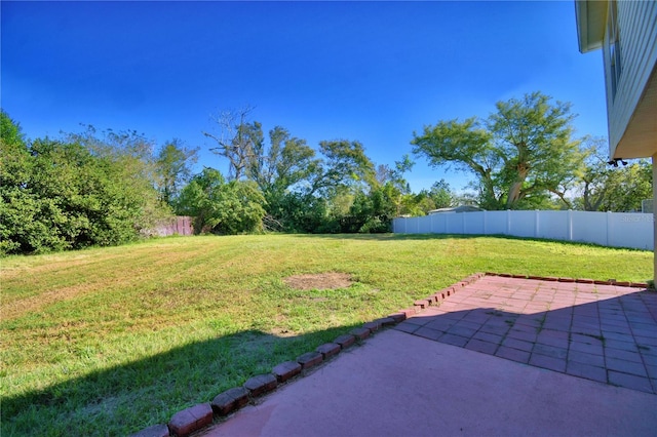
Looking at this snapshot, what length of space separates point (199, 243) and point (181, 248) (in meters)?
1.89

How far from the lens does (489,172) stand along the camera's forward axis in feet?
60.7

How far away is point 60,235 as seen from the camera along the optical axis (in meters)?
9.27

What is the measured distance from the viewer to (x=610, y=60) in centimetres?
445

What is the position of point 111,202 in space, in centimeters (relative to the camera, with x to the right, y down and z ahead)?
(-775, -57, 1062)

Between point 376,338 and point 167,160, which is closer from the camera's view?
point 376,338

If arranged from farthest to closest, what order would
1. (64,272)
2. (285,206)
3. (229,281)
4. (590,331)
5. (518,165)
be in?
(285,206)
(518,165)
(64,272)
(229,281)
(590,331)

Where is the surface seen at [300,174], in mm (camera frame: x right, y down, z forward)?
(-2318, -3582, 24453)

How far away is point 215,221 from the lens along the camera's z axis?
1892 cm

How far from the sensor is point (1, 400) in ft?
5.88

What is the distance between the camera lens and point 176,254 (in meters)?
8.25

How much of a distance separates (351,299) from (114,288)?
12.0ft

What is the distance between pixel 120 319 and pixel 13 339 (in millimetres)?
842

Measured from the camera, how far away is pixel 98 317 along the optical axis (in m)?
3.34

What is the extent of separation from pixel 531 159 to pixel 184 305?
17957 mm

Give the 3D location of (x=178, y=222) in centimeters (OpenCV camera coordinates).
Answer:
(-881, 21, 1745)

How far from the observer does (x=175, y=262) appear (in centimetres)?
702

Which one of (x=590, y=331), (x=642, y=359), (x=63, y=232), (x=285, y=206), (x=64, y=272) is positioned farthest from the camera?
(x=285, y=206)

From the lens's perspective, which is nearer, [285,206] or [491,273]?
[491,273]

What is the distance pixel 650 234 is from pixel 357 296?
32.1 ft

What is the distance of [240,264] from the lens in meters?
6.59

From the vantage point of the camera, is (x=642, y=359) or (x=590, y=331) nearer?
(x=642, y=359)

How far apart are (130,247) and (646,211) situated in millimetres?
18274
